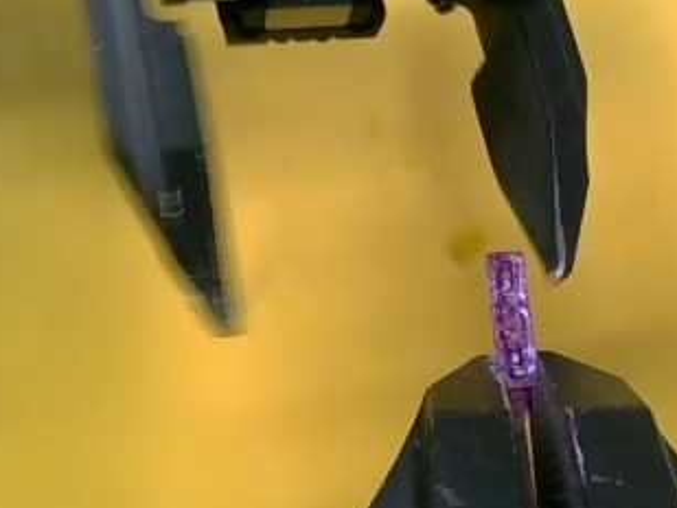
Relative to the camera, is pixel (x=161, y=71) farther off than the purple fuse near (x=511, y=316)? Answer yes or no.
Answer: Yes
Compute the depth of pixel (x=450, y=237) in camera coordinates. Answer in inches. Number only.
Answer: 9.6
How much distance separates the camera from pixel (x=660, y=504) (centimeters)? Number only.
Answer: 6.5
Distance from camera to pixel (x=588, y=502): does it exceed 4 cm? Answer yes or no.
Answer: Yes
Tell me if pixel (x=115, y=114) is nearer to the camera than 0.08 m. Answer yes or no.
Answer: No
